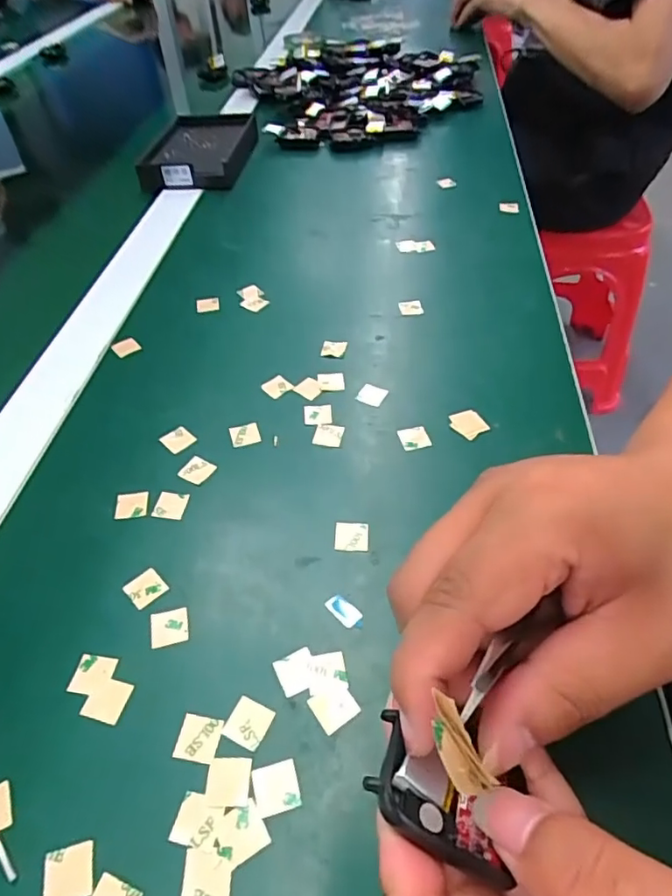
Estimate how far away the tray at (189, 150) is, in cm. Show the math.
Endpoints: (142, 159), (252, 151)
Real span ~ 11.4 cm
Apparent span = sqrt((252 - 142)**2 + (159 - 151)**2) = 110 px
Focal length ~ 570 px
Distance from the camera = focal length * real span / apparent span = 570 * 11.4 / 110 = 59.1 cm
